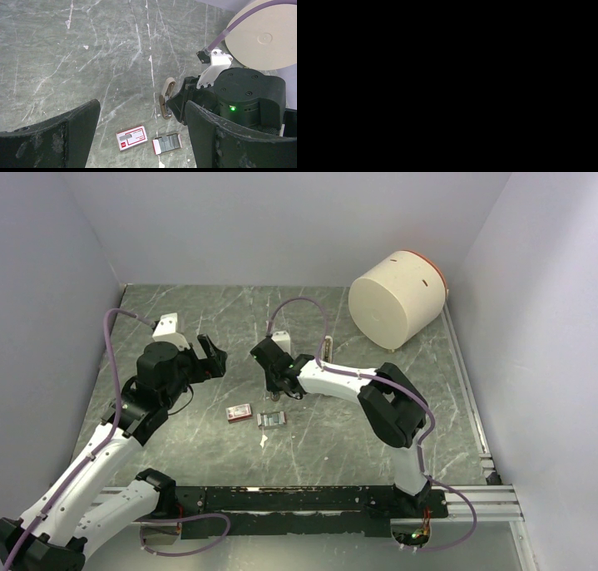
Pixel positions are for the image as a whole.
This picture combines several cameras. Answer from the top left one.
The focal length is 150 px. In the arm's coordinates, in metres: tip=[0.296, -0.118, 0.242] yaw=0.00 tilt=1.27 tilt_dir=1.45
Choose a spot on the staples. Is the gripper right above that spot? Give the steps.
Staples: at (168, 143)
Going straight down, the gripper lands at: (109, 125)
Gap right in the image: about 0.150 m
Gap up in the image: about -0.039 m
Image right, in the arm's axes = (cos(yaw), sin(yaw)) = (cos(0.00), sin(0.00)) = (1.000, 0.000)
Image up, in the arm's axes = (-sin(yaw), cos(yaw)) = (0.000, 1.000)
Move = gap right * image right + gap up * image up = 0.150 * (1.000, 0.000) + (-0.039) * (0.000, 1.000) = (0.150, -0.039) m
Goal = tip + move = (0.296, -0.118) + (0.150, -0.039) = (0.446, -0.157) m
Distance to move = sqrt(0.150^2 + (-0.039)^2) = 0.155 m
Lined up (within 0.02 m)? 0.155 >= 0.02, so no
